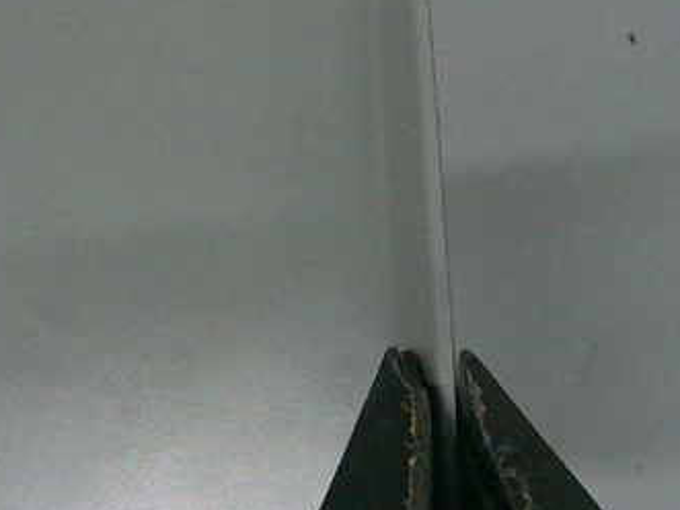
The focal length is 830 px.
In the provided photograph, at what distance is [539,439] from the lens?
8.2 cm

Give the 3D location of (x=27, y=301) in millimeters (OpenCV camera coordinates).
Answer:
(-46, 7, 122)

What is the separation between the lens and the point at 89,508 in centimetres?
11.1

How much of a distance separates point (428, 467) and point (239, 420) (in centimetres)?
3.8

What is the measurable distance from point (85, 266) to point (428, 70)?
0.057 meters

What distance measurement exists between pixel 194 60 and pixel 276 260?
0.122 feet

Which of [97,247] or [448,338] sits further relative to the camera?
[97,247]

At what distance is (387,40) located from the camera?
0.121 meters

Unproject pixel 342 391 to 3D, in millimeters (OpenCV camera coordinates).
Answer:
(0, 17, 108)

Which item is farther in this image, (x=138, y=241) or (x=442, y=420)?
(x=138, y=241)

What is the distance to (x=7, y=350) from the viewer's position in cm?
12.0

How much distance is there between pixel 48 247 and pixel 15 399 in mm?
23

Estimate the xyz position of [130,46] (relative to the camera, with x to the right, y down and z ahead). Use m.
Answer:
(-0.035, -0.034, 0.134)

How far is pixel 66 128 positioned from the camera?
0.131m

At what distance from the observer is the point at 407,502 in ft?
0.243

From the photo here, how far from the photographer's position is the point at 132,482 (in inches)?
4.37

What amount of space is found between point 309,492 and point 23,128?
74mm

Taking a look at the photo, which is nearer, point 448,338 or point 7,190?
point 448,338

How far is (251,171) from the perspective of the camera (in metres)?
0.121

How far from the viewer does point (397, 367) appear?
0.091 metres
